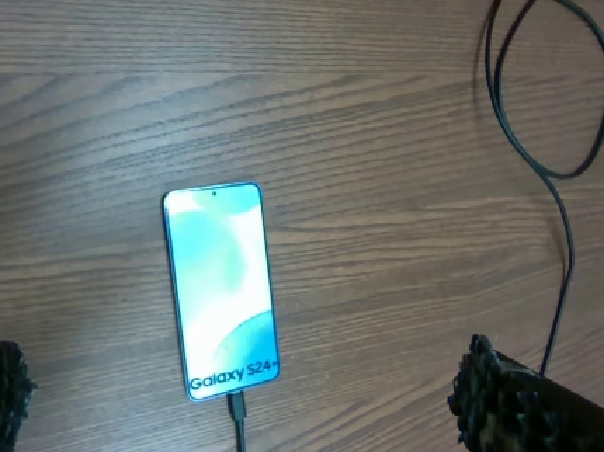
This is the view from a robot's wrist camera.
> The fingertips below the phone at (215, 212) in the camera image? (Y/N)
Y.
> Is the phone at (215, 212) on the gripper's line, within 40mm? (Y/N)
N.
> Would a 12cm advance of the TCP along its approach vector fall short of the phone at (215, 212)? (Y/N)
Y.
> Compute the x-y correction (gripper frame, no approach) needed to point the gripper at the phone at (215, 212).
25mm to the left; 80mm down.
